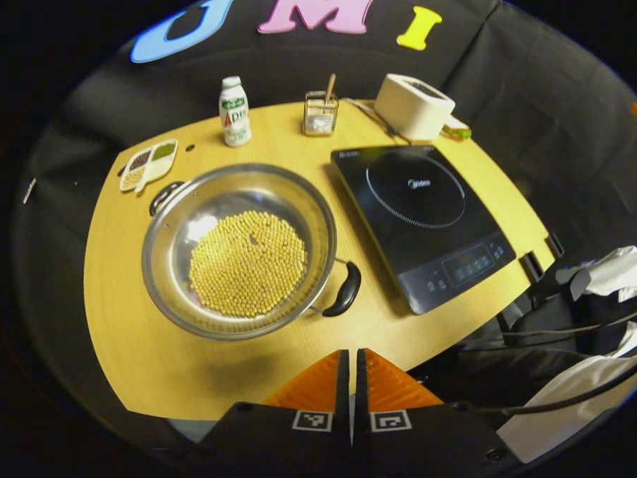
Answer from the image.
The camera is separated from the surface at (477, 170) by 47.6cm.
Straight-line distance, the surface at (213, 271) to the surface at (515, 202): 70.7cm.
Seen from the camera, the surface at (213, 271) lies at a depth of 30.5cm.
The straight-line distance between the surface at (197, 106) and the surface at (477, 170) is 86.6cm.
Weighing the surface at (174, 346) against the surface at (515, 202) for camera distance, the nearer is the surface at (174, 346).
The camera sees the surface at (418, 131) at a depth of 46.9cm.
